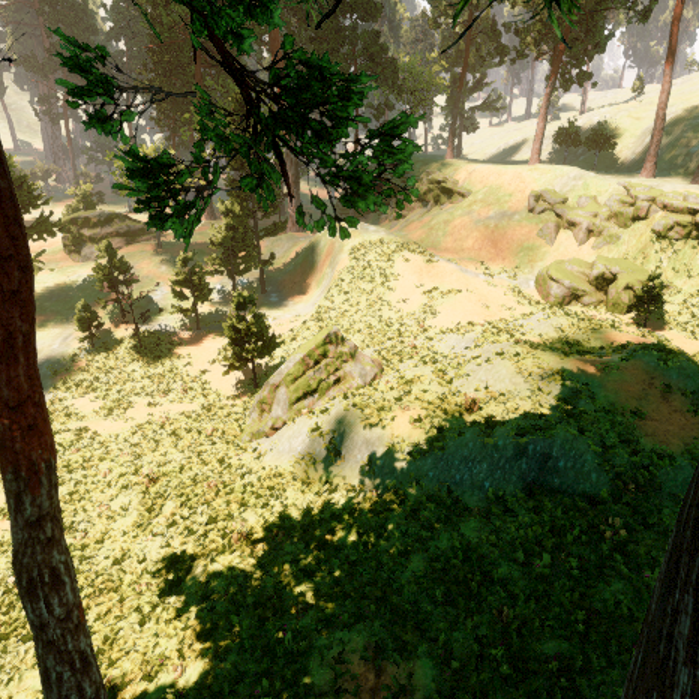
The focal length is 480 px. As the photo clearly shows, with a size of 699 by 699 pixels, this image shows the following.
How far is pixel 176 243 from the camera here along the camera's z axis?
5152cm

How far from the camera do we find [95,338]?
36.5 metres

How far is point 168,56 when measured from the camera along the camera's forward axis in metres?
55.4

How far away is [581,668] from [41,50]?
105m

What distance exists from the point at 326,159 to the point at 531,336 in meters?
19.5

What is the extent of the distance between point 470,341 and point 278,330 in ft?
56.1

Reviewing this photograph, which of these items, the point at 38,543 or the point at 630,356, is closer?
the point at 38,543

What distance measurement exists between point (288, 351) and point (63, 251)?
120 ft

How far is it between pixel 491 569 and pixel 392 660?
10.7 feet

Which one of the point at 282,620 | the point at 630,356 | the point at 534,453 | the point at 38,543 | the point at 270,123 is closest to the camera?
the point at 270,123

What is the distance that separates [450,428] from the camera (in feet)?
54.5

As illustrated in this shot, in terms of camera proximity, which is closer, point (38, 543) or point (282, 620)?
point (38, 543)

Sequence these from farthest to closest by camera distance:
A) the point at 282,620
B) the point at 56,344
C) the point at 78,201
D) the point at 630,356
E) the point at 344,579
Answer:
1. the point at 78,201
2. the point at 56,344
3. the point at 630,356
4. the point at 344,579
5. the point at 282,620

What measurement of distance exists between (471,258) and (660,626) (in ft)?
115

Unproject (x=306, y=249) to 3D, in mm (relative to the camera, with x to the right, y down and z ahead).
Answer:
(-3822, -9427, 44477)

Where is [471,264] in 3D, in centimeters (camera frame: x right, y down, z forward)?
(986, -685, 3720)

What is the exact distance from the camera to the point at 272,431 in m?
20.9

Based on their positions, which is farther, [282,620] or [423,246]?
[423,246]

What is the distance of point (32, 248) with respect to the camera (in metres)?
56.1

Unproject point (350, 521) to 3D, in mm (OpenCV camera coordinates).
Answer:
(102, 5196, 15311)

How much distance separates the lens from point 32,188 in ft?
124

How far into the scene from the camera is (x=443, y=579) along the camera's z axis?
41.2ft

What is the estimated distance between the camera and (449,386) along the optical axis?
19158 mm
